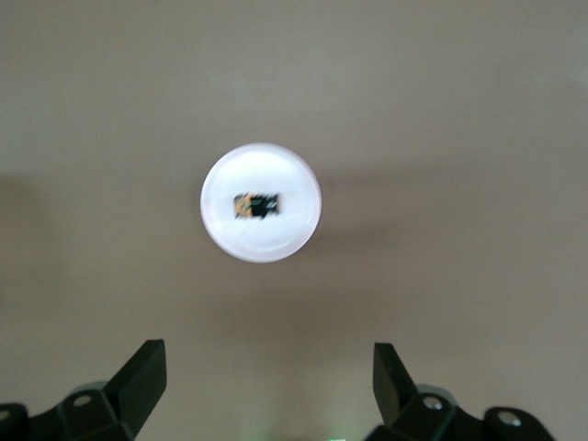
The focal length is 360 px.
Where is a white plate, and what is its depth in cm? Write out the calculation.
Position in the image: (294, 234)
Edges: (218, 160), (303, 245)
Span in the image = √((303 - 218)² + (245 - 160)²) = 120 px
Real span ≈ 18.3 cm
Distance = focal length × real span / span in the image = 360 × 18.3 / 120 = 54.9 cm
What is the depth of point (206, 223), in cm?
55.3
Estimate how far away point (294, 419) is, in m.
0.66
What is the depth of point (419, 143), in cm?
53.8
